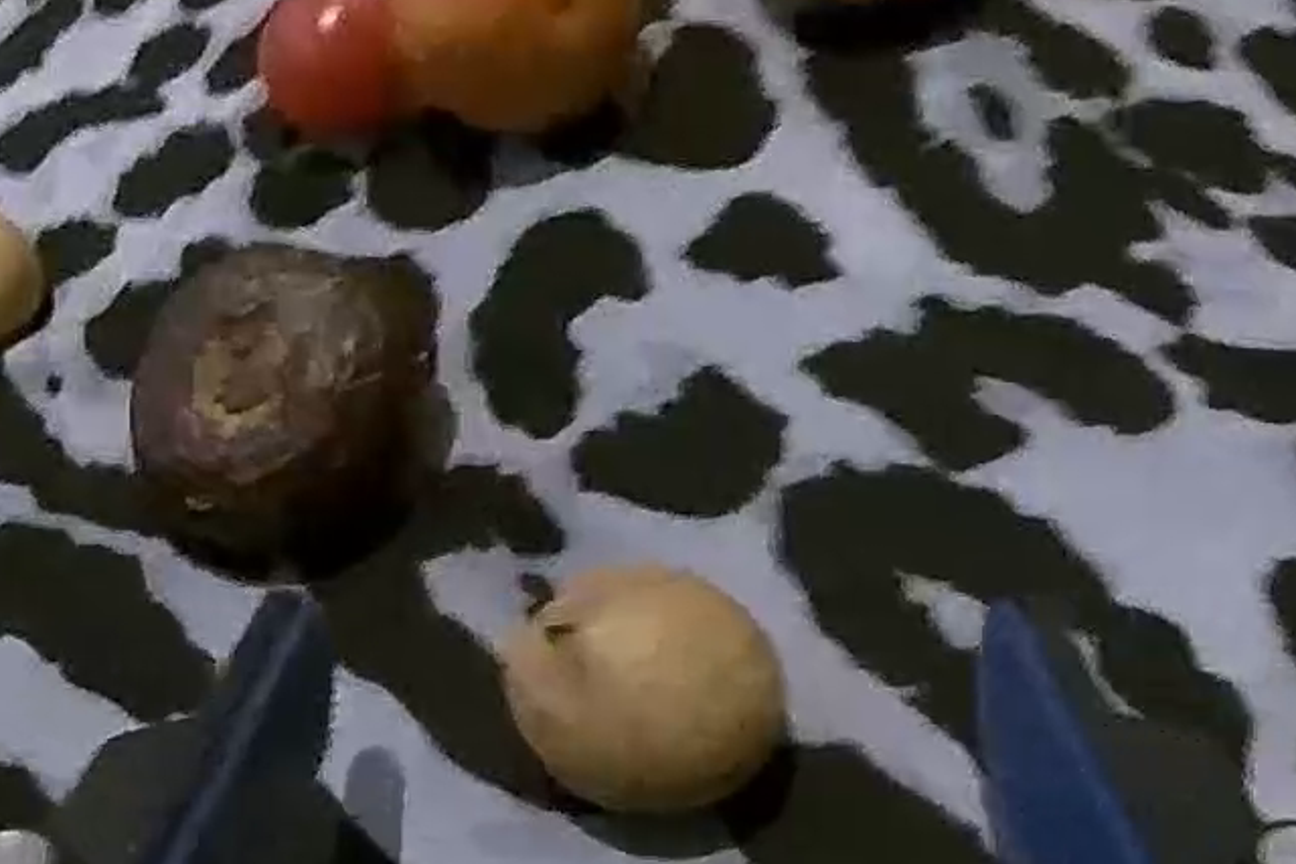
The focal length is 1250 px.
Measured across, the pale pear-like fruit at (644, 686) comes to 0.026 metres.
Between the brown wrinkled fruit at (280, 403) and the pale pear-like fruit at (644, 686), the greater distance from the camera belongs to the brown wrinkled fruit.
